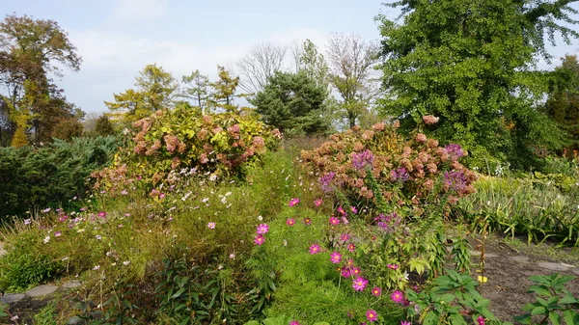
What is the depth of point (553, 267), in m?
2.85
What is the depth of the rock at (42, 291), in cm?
274.0
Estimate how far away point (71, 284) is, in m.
2.74
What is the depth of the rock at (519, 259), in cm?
299.6
